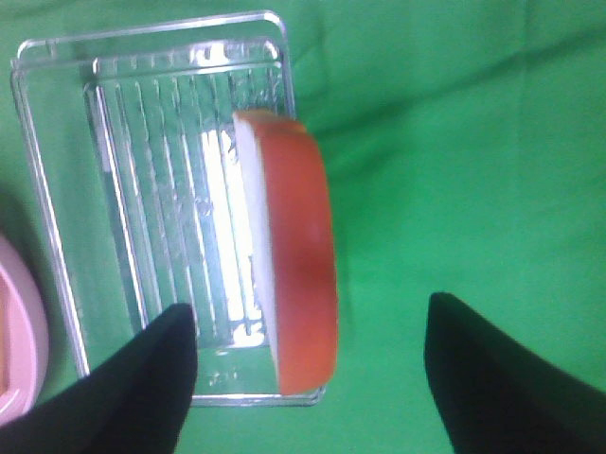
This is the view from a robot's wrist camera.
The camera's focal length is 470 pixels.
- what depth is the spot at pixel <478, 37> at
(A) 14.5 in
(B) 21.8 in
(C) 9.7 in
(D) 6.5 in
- C
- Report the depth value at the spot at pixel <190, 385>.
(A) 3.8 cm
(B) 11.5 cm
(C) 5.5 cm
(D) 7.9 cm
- B
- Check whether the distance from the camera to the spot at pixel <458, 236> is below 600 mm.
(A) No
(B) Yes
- B
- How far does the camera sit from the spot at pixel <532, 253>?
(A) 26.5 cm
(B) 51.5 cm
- A
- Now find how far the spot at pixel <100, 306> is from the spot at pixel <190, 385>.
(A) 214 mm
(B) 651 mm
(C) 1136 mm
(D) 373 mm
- A
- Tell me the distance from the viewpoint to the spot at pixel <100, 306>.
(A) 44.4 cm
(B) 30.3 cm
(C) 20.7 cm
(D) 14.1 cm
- B
